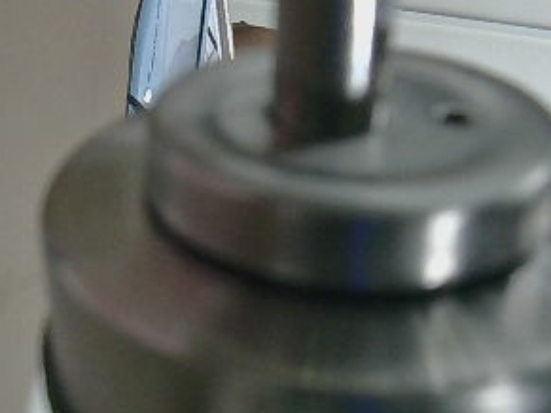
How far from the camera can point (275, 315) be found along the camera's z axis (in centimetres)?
19.2

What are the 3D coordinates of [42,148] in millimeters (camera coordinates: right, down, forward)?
(-122, -30, 453)

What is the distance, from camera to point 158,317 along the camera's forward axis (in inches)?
7.71

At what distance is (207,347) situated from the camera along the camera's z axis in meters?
0.187

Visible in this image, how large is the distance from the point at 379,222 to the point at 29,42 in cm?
27.4

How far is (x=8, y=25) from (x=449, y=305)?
266 mm

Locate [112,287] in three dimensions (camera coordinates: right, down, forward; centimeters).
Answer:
(-3.9, 1.9, 20.9)

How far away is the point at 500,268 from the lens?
23.2 cm

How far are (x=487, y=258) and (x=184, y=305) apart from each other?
0.078m

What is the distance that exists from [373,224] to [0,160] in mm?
261

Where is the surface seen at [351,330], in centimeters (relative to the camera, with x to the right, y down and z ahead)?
(1.6, 2.7, 19.0)

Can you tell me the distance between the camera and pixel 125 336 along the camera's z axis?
197mm

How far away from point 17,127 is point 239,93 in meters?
0.216

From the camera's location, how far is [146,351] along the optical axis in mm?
191

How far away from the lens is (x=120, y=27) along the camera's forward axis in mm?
539

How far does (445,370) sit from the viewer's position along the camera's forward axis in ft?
0.633

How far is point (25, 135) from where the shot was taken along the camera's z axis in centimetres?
43.0
